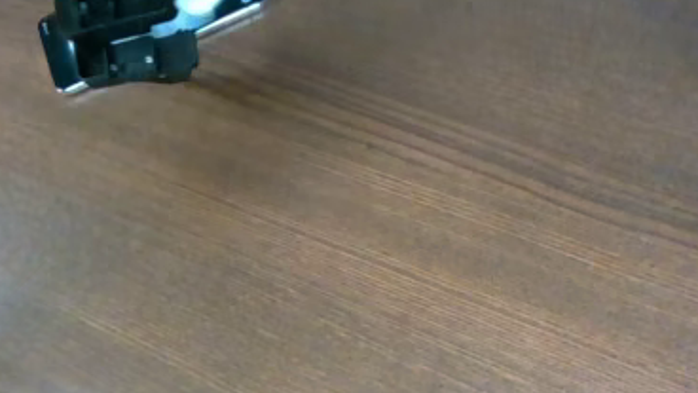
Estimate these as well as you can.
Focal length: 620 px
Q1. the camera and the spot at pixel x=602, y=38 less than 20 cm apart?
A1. nope

